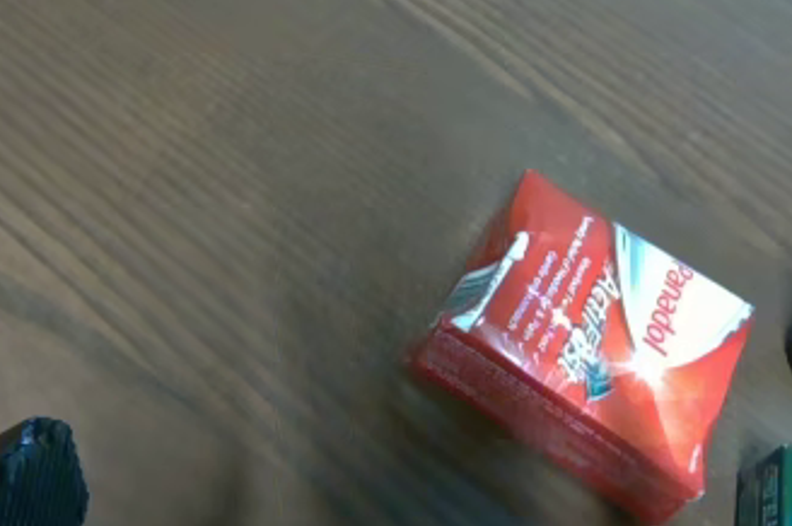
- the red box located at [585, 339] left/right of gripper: Right
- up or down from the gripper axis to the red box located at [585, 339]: Down
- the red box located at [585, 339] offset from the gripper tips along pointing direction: 10.7 cm
